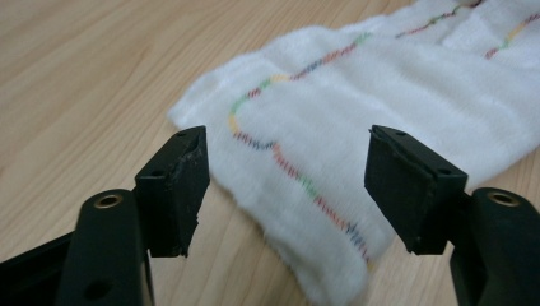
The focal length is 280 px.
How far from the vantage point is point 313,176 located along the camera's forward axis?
0.428 ft

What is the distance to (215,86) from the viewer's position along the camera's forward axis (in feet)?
0.570

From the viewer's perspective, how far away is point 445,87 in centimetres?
16.6

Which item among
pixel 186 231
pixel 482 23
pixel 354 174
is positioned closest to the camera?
pixel 186 231

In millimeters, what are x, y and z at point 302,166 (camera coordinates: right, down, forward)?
(16, 7, 138)

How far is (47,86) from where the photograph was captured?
0.180 m

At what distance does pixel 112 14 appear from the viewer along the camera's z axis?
21.6cm

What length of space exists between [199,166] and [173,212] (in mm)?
22

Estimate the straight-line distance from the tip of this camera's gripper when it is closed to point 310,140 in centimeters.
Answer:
3.9

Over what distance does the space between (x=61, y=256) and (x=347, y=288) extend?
0.342ft

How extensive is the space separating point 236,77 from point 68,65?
11.9 centimetres

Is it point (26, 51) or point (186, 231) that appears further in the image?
point (26, 51)

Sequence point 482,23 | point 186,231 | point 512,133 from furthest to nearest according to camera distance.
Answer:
1. point 482,23
2. point 512,133
3. point 186,231

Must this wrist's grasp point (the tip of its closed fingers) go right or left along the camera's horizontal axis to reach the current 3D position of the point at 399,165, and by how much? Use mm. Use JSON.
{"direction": "right", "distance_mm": 28}

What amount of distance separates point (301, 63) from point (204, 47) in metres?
0.071

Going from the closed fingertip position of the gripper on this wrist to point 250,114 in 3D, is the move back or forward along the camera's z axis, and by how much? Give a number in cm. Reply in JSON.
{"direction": "forward", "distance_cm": 4.9}

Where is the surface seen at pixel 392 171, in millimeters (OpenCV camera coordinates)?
(37, 6, 84)

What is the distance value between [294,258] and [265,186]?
0.037m

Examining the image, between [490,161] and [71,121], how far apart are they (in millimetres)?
239

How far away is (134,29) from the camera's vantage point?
0.207m

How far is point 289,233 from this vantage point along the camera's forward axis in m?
0.129

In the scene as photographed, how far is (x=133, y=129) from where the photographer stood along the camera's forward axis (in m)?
0.163

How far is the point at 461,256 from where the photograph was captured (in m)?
0.065

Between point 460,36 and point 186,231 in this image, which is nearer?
point 186,231

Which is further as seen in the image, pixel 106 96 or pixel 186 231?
pixel 106 96

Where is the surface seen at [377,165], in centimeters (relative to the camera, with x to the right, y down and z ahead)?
(3.5, 0.4, 9.1)

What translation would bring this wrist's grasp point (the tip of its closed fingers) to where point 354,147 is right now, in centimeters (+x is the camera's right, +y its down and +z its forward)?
(3.2, -0.5, 2.6)
